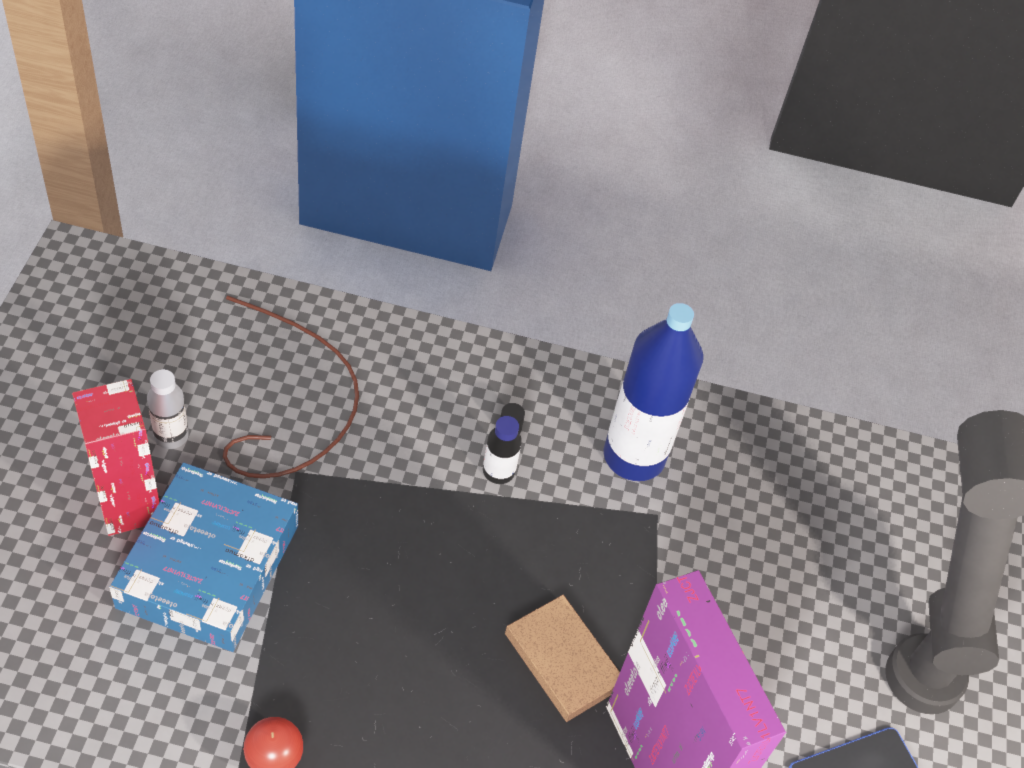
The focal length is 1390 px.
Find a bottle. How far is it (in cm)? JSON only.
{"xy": [167, 410], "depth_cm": 176.8}
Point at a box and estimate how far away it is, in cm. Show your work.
Position in the image: (205, 556)
Edge pixels: (167, 627), (241, 483)
Size in pixels = sqrt((241 - 167)**2 + (627 - 483)**2) = 162 px
Actual size ~ 19.8 cm
Depth = focal length * actual size / size in pixels = 1390 * 19.8 / 162 = 169.9 cm
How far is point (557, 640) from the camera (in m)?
1.711
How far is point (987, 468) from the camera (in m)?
1.335
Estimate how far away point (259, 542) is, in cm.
170.7
